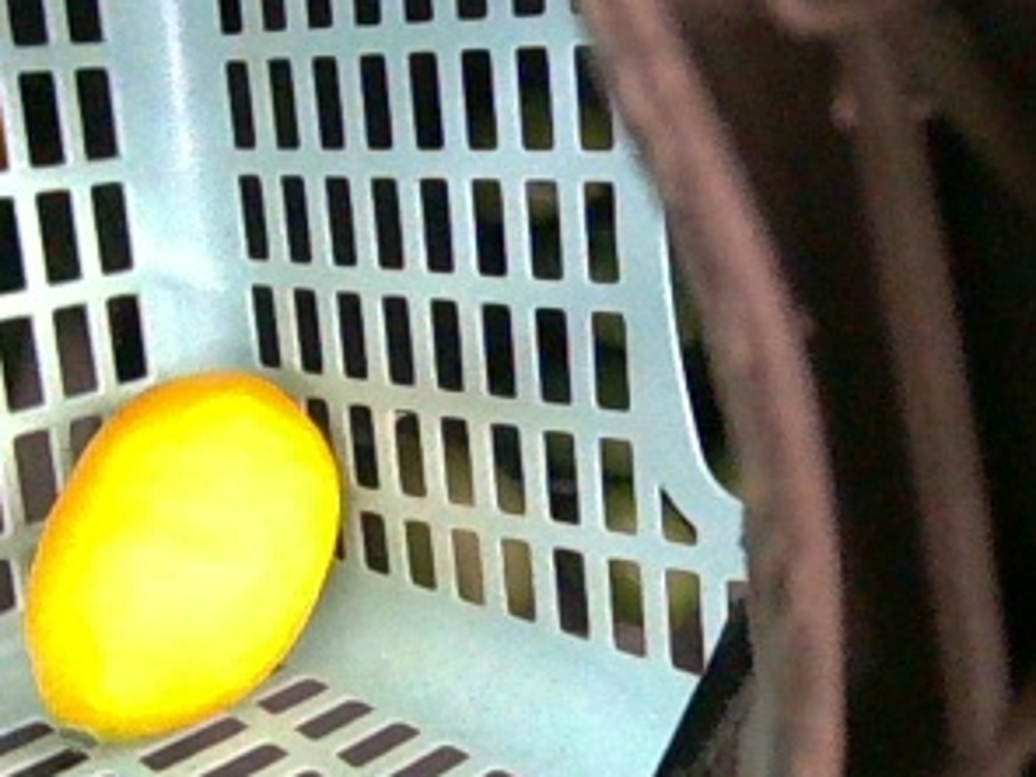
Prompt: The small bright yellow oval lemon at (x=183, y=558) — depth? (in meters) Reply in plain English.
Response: 0.296 m, roughly.

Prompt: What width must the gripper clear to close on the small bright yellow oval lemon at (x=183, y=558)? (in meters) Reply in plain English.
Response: 0.058 m, roughly.

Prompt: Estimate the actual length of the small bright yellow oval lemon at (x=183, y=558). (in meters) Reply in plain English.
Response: I'd guess 0.082 m.

